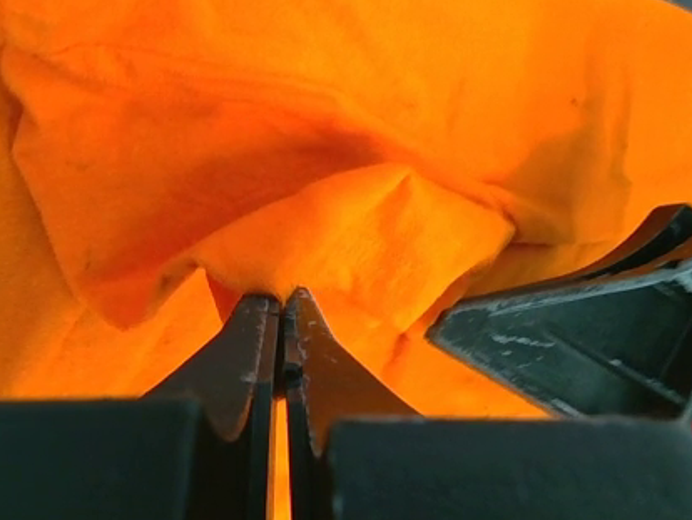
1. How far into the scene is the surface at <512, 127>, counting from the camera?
26.7 centimetres from the camera.
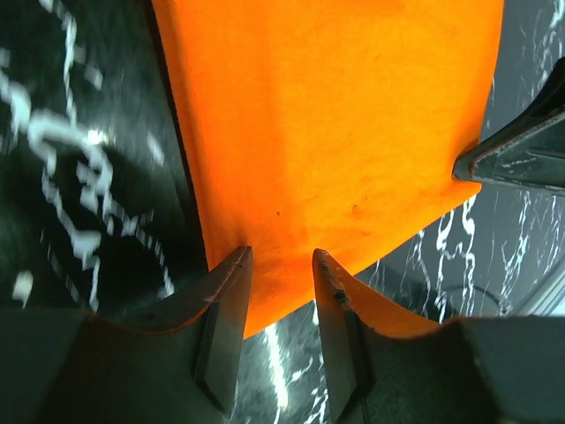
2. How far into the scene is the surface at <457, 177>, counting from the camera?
24.0 centimetres from the camera.
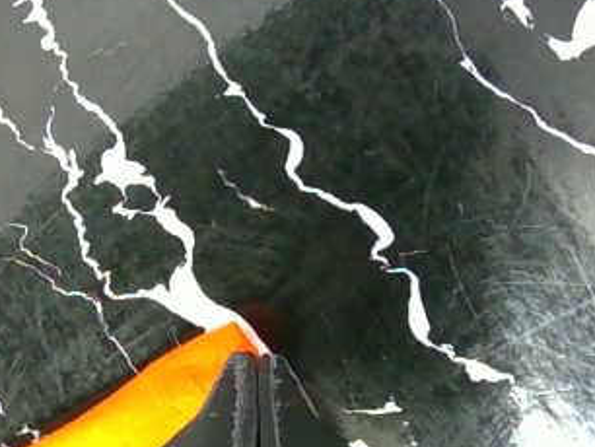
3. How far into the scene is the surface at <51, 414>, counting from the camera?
16.9 centimetres from the camera.
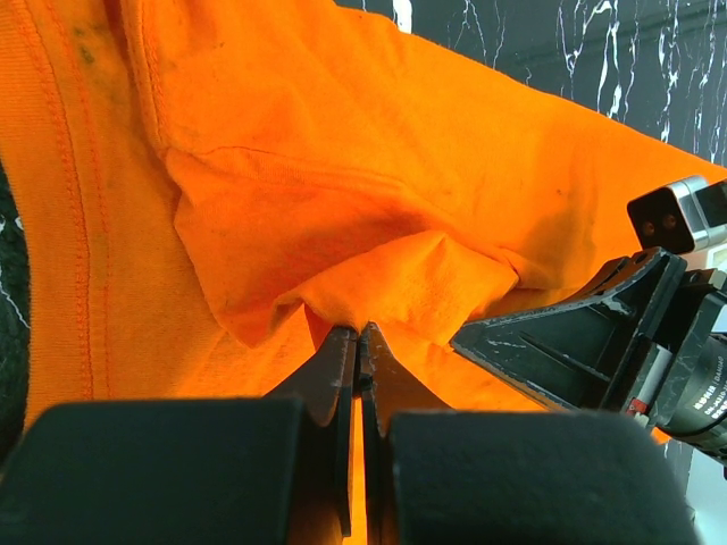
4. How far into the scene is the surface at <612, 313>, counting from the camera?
22.8 centimetres from the camera.
